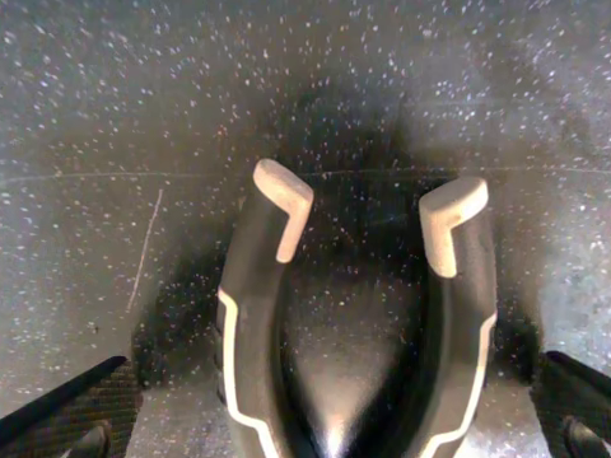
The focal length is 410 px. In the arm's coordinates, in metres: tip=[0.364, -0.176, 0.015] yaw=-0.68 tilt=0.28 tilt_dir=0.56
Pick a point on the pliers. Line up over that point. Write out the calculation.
Pliers: at (256, 317)
Going straight down, the gripper lands at: (326, 378)
Gap right in the picture ~ -0.015 m
Gap up in the picture ~ 0.020 m
Picture right, in the arm's axes = (cos(yaw), sin(yaw)) = (cos(-0.68), sin(-0.68)) = (0.778, -0.629)
Picture up, in the arm's axes = (-sin(yaw), cos(yaw)) = (0.629, 0.778)
Move = gap right * picture right + gap up * picture up = -0.015 * (0.778, -0.629) + 0.020 * (0.629, 0.778) = (0.001, 0.025) m
Target = tip + move = (0.364, -0.176) + (0.001, 0.025) = (0.365, -0.151) m
Length of the move = sqrt(0.001**2 + 0.025**2) = 0.025 m
Lined up before the move (within 0.02 m)? 0.025 >= 0.02, so no
